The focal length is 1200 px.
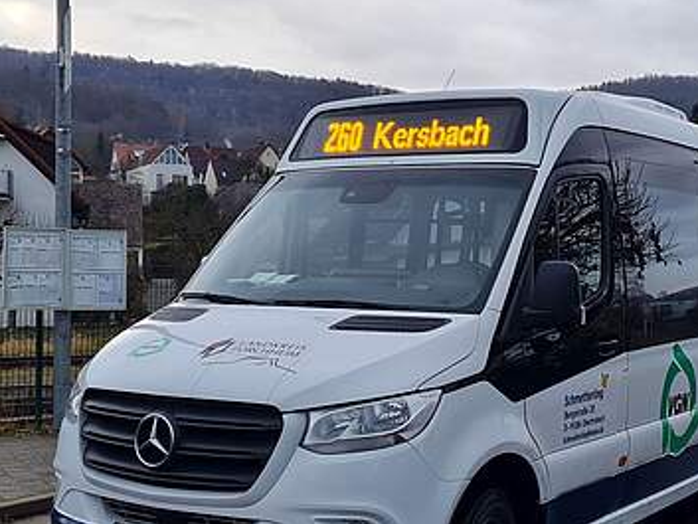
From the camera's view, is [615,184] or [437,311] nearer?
[437,311]

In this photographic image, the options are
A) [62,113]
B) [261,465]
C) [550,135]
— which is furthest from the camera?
[62,113]

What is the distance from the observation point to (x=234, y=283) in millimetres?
6334

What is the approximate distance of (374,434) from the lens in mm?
4991

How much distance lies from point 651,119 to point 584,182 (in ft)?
4.56

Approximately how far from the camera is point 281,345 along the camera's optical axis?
5.35 meters

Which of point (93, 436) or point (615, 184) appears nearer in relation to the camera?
point (93, 436)

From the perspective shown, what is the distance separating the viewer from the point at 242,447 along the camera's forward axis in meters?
5.08

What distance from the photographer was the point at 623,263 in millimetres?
6843

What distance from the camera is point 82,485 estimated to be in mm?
5639

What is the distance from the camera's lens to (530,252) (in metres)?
5.89

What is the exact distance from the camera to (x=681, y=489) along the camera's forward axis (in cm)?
764

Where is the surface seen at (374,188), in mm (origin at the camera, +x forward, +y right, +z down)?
(6454, 139, -394)

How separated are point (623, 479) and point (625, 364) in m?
0.67

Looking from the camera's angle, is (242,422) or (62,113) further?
(62,113)

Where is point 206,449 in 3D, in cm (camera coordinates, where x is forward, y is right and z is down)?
(516, -60, 80)

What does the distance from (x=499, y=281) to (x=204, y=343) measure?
4.63ft

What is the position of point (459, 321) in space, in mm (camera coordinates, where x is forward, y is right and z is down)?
(5458, 507, 272)

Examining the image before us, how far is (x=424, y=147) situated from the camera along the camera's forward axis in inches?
258

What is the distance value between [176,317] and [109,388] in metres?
0.64

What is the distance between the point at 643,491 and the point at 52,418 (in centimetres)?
780

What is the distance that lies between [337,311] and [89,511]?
4.80 ft

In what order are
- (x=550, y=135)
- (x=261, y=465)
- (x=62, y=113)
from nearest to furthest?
1. (x=261, y=465)
2. (x=550, y=135)
3. (x=62, y=113)
